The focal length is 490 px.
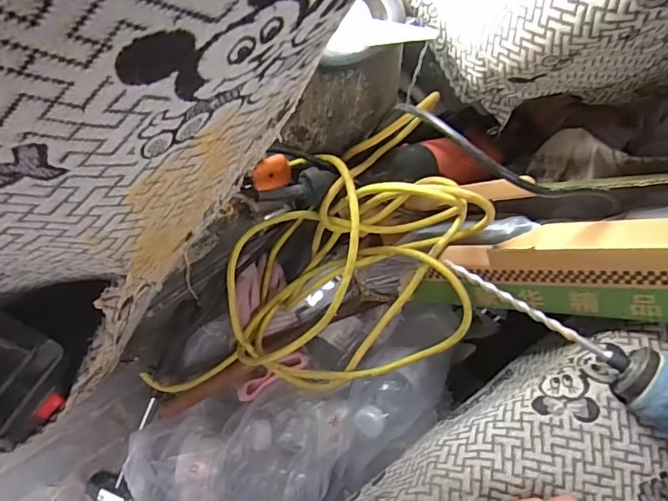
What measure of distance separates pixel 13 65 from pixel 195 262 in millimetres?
485

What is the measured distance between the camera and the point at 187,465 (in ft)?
1.776

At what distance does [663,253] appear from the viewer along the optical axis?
36.3cm

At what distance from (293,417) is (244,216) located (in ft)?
0.756

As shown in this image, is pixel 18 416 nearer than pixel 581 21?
Yes

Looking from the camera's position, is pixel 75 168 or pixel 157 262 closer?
pixel 75 168

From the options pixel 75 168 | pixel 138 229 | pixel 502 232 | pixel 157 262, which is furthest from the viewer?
pixel 502 232

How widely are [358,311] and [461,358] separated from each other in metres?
0.177

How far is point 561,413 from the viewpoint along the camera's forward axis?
39.3cm

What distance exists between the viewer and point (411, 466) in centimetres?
41.7

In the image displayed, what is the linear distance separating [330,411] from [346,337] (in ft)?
0.350

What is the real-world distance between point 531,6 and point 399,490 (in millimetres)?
375

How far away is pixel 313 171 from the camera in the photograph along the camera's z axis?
474 millimetres

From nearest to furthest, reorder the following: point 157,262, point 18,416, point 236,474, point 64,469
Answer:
point 18,416 → point 157,262 → point 236,474 → point 64,469

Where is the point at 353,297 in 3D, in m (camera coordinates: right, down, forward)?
(0.022, 0.058, 0.603)

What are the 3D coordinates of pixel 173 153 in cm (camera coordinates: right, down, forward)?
(-5.8, -3.5, 17.7)

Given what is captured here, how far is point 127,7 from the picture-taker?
0.089 meters

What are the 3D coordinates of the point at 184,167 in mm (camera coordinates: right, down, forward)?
(-61, -34, 199)

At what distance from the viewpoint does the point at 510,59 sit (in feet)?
1.337

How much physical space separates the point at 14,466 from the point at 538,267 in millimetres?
678

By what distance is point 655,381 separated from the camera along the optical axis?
363 millimetres

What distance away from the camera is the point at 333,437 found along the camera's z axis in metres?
0.544

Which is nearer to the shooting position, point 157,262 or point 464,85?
point 157,262
